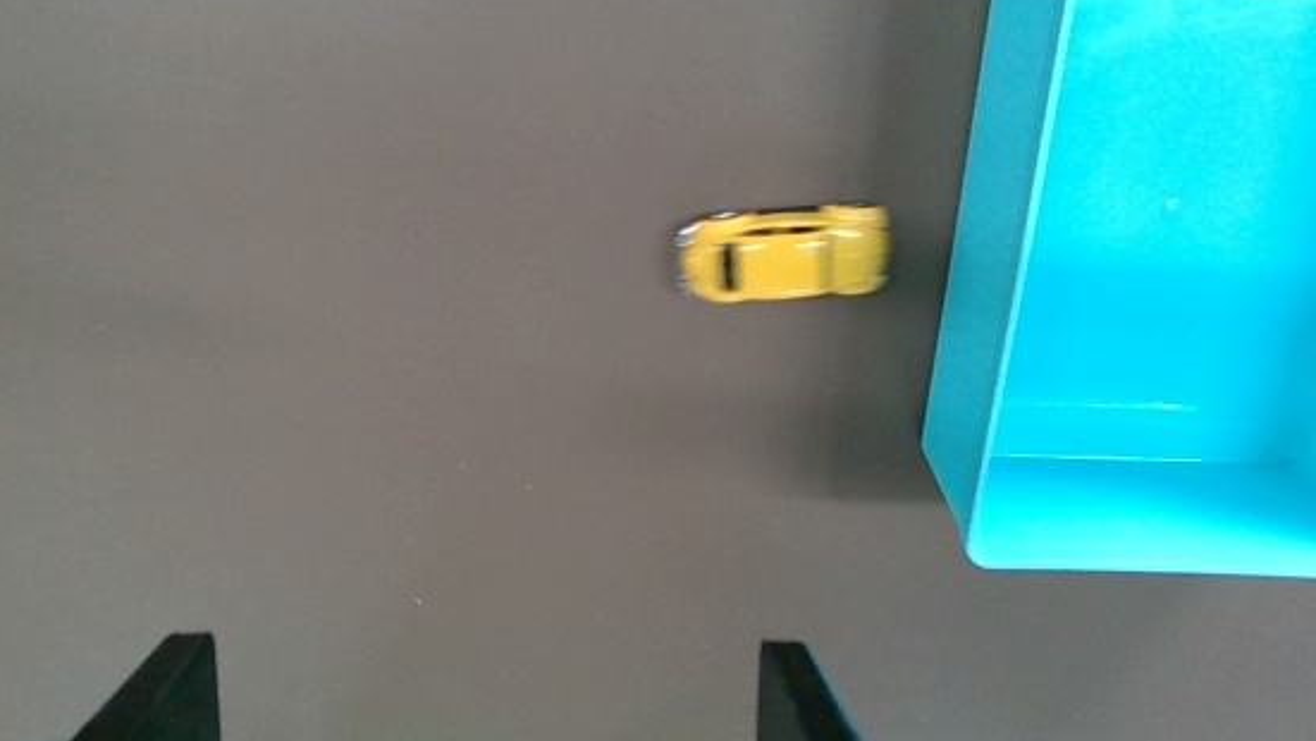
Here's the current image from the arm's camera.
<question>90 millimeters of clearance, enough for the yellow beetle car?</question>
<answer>Yes</answer>
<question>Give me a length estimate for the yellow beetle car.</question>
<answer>110 millimeters</answer>
